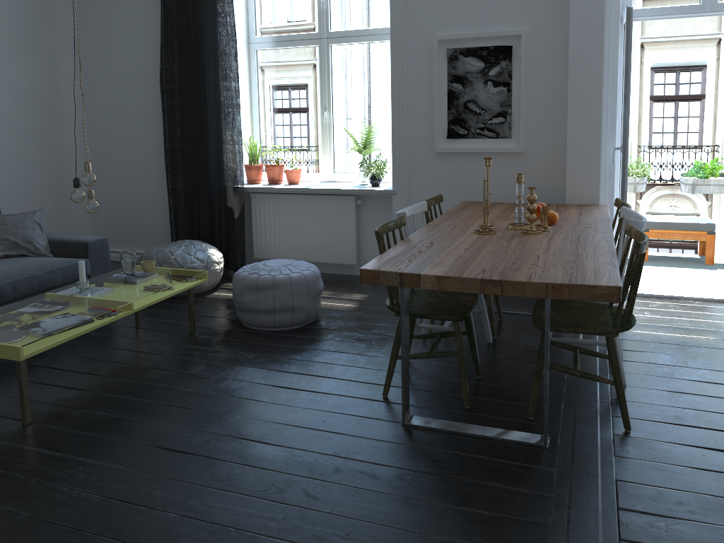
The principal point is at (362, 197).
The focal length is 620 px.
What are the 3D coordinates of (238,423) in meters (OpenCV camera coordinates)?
(-0.55, 1.01, 2.78)

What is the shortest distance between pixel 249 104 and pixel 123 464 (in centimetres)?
398

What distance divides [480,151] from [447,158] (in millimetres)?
266

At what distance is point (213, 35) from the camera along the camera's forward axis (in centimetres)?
531

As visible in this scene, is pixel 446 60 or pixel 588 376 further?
pixel 446 60

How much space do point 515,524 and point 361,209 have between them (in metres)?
3.43

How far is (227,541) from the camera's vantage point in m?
2.00

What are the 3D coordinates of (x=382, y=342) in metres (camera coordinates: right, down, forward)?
(0.12, 0.88, 3.75)

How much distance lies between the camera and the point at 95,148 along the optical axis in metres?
6.07

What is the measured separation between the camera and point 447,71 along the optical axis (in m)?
4.79

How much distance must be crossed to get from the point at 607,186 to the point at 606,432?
2246 millimetres

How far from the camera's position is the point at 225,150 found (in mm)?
5422

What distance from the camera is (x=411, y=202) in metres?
5.02

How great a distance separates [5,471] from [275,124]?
12.9ft

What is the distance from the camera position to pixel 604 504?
2148 mm

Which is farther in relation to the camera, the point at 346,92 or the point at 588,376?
the point at 346,92

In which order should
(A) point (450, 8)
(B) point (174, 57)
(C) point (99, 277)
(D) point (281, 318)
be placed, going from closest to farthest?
1. (D) point (281, 318)
2. (A) point (450, 8)
3. (B) point (174, 57)
4. (C) point (99, 277)

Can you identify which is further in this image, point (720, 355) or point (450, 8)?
point (450, 8)

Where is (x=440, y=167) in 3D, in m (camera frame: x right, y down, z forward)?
(0.62, -0.23, 4.90)

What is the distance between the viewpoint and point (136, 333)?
401 centimetres

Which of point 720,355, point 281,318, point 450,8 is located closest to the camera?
point 720,355

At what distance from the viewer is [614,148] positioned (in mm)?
4357

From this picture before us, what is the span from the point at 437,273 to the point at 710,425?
138cm
